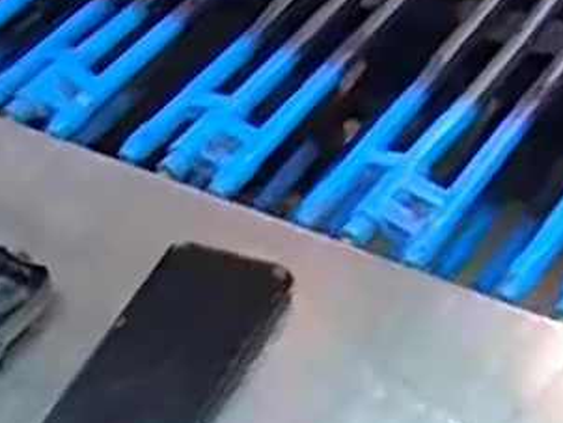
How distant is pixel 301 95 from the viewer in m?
0.88

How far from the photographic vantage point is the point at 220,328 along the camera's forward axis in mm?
650

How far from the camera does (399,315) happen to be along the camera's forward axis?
0.65 metres

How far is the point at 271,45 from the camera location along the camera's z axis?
929 mm

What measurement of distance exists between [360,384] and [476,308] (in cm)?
8.0

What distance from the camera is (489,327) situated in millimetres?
638

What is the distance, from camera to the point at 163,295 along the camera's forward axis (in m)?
0.67

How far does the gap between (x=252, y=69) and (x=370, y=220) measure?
190 millimetres

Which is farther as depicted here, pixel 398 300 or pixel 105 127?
pixel 105 127

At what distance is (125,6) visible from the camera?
3.255 ft

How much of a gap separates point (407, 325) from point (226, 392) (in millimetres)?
103

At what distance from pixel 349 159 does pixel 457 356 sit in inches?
9.50

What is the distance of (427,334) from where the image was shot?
0.64m

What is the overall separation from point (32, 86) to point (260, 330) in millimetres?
354

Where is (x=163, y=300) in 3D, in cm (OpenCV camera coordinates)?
(-6.5, 4.9, 66.8)

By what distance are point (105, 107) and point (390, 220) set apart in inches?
9.81

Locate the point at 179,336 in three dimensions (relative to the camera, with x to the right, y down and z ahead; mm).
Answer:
(-54, 67, 650)

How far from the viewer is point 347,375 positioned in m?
0.62

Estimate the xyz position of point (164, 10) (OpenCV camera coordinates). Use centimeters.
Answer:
(-9.3, -16.1, 98.8)
